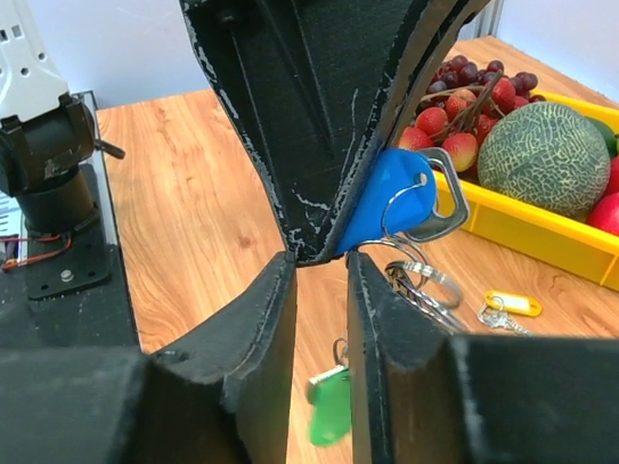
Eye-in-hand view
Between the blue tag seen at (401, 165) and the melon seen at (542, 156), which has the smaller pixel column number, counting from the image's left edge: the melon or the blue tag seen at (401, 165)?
The blue tag.
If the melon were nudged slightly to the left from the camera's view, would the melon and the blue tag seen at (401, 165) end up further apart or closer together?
Closer together.
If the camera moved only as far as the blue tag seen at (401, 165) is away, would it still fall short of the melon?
Yes.
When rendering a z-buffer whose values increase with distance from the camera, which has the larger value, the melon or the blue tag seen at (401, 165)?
The melon.
